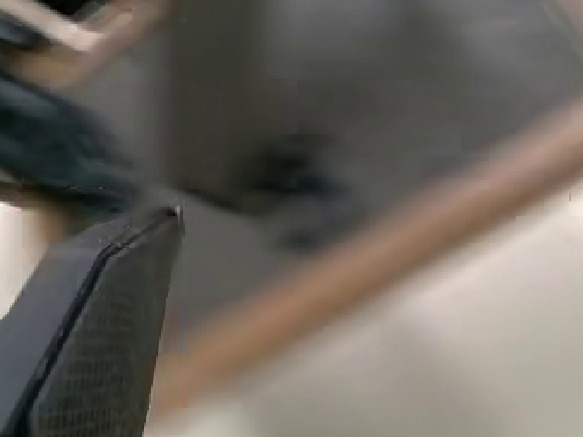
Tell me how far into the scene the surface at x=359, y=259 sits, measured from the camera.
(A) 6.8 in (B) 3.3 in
(A)
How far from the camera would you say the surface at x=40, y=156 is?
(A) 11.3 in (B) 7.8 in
(B)
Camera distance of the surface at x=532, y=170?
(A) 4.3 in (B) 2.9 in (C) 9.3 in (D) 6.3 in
(D)
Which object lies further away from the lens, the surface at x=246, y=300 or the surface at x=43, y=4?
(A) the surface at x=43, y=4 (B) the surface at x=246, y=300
(A)
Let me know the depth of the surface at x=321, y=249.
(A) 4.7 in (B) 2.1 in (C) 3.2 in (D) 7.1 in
(D)
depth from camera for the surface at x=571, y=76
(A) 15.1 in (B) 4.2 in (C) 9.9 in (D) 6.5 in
(D)
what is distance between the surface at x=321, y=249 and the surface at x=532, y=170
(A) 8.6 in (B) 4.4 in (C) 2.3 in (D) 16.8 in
(C)
